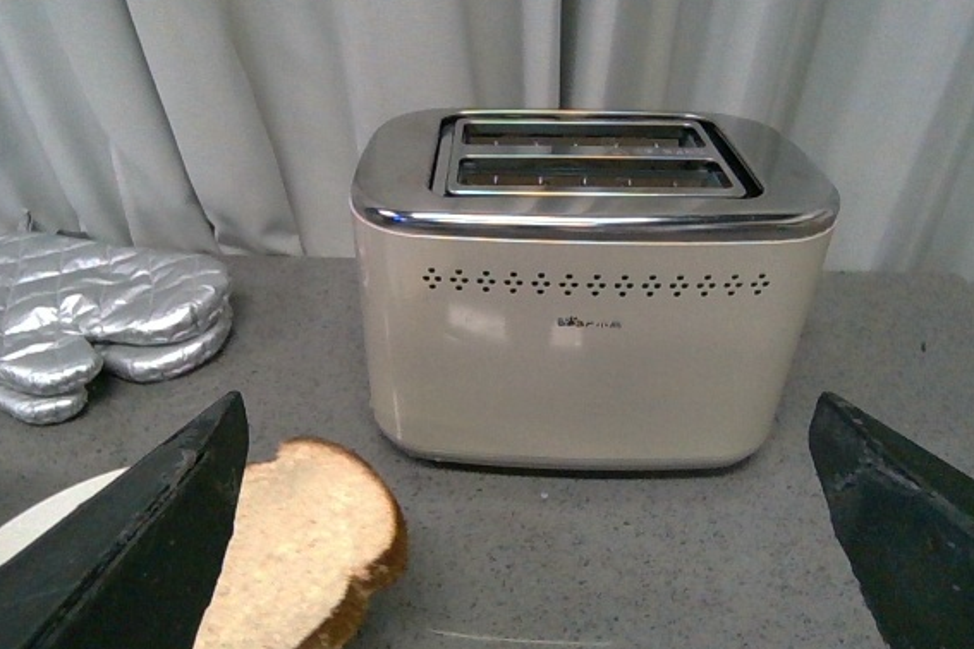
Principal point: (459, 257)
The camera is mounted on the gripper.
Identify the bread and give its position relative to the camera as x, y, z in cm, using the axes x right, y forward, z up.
(-6.1, 29.5, -11.7)

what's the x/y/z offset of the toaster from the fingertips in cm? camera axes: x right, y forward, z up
(5.5, 23.6, 1.0)

